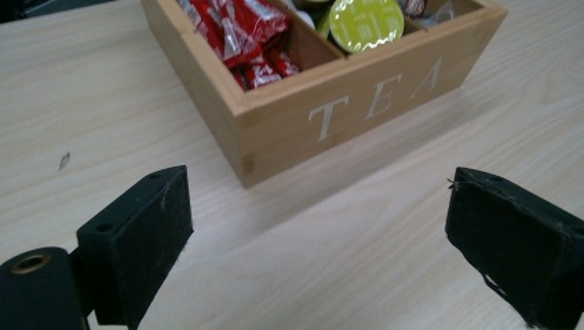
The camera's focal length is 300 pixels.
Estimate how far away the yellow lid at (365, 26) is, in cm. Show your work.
Real size ≈ 5.2 cm
Opposite edges: (329, 26), (404, 26)
Size in pixels = 404 - 329 = 75 px
Depth = focal length · real size / size in pixels = 300 · 5.2 / 75 = 20.8 cm
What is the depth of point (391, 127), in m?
0.251
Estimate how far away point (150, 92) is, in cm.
26.4
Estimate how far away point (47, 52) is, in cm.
29.0
